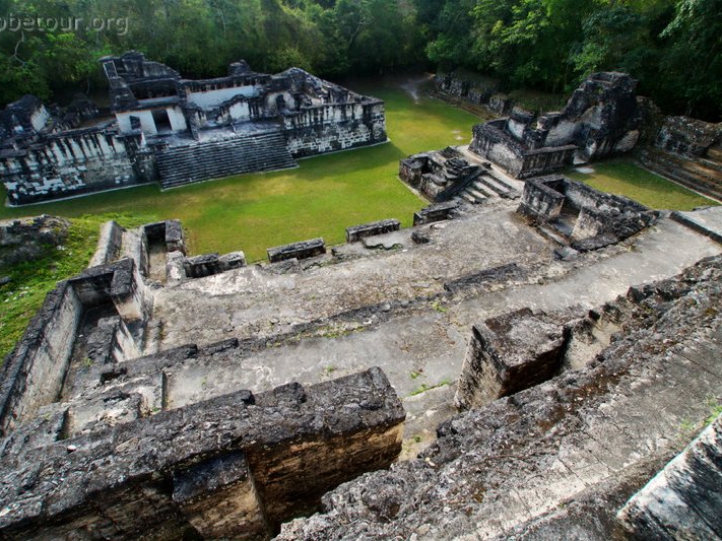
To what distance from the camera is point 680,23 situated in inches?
612

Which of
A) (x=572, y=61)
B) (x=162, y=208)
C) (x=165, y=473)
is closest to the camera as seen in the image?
(x=165, y=473)

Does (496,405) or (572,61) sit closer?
(496,405)

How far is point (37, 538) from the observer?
12.4 feet

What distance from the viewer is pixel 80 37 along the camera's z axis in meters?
23.6

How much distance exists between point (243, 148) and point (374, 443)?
54.2ft

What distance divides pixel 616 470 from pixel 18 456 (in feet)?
19.2

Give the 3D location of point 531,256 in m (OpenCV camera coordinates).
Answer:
(4.81, -0.40, 11.29)

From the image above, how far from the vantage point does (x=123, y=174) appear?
16.8 metres

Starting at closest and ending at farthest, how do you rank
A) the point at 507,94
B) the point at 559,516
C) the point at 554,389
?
the point at 559,516
the point at 554,389
the point at 507,94

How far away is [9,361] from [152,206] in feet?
31.4

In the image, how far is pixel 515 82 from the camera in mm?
23825

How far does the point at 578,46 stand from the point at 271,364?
854 inches

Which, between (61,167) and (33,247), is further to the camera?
(61,167)

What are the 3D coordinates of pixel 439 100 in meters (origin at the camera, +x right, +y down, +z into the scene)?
(5.07, -11.00, 26.02)

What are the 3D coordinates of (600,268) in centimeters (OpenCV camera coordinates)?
(561, -5, 935)

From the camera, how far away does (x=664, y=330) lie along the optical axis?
5.05 metres

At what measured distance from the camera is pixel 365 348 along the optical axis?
7.11m

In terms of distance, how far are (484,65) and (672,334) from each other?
25.1 m

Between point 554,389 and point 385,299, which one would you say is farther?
point 385,299

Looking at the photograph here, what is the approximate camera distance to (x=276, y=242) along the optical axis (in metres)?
13.2

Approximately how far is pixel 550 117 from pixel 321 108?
9.96 m

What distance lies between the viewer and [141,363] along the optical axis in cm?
698
